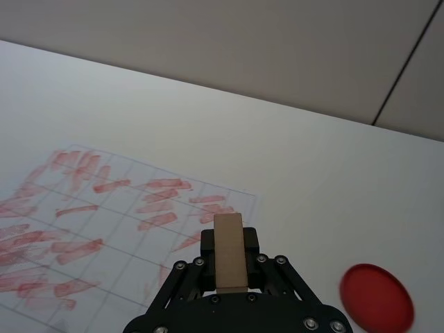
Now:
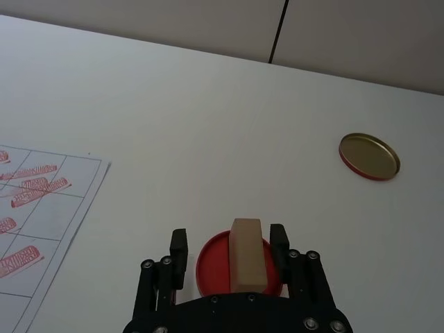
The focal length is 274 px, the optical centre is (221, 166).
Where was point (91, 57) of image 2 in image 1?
[233, 113]
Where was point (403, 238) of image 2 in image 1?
out of view
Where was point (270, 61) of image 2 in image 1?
[373, 123]
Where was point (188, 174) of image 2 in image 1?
[321, 213]
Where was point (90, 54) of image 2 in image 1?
[232, 111]
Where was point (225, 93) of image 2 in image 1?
[341, 149]
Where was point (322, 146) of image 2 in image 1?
[431, 202]
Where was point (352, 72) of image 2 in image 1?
out of view
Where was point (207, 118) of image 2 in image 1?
[329, 169]
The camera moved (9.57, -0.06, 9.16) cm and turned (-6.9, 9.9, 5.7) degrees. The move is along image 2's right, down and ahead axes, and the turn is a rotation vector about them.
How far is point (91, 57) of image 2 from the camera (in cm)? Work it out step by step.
Match in image 1: (233, 113)
Lens distortion: small
Without the rotation = (233, 113) rotated by (6.9, -9.9, -5.7) degrees = (178, 79)
Disparity in x = 178 - 91 = 87 px
Pixels from centre = 178 - 221 = -43 px
Depth = (focal length * move right - pixels from centre * move ahead) / disparity = (274 * 9.57 - (-43) * 9.16) / 87 = (2622.18 - (-393.88)) / 87 = 3016.06 / 87 = 34.7 cm
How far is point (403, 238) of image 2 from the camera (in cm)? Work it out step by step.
Match in image 1: out of view, so can't triangulate
Depth by eye: about 23.7 cm
